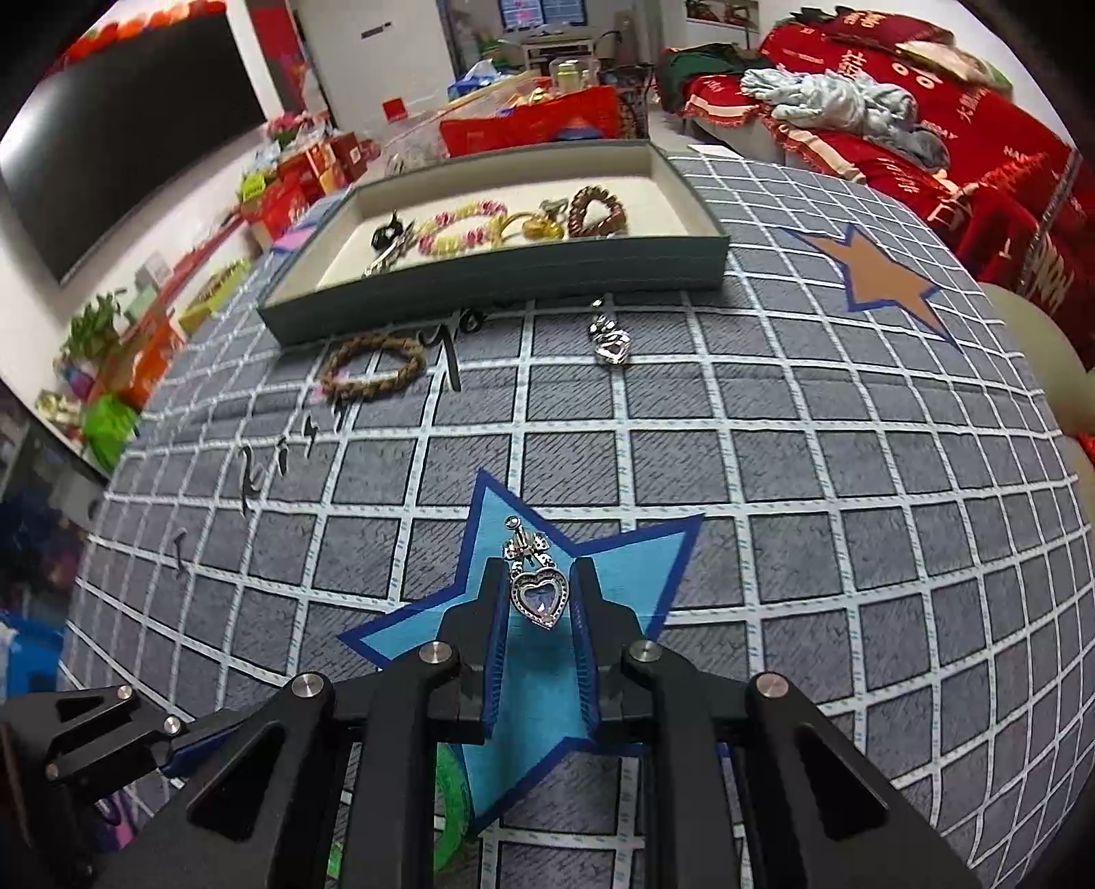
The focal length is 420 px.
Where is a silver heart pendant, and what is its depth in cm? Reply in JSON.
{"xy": [538, 593], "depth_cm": 12.5}
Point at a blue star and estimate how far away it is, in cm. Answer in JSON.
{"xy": [640, 566], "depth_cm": 14.0}
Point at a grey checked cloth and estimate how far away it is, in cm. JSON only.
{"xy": [891, 548], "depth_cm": 12.4}
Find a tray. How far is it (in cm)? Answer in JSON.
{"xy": [675, 248], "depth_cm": 19.0}
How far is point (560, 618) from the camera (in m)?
0.135
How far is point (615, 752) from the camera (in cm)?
10.9
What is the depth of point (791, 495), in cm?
14.4
